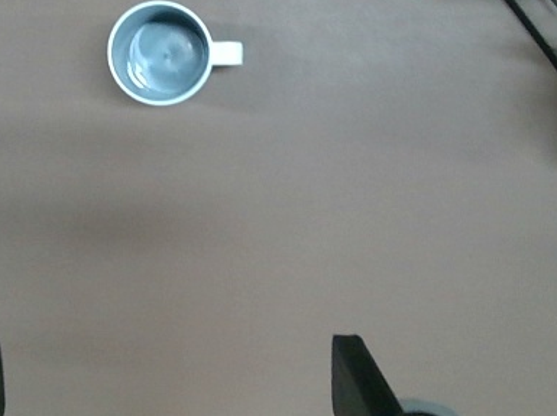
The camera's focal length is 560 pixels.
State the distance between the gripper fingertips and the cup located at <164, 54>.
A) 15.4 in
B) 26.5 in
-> A
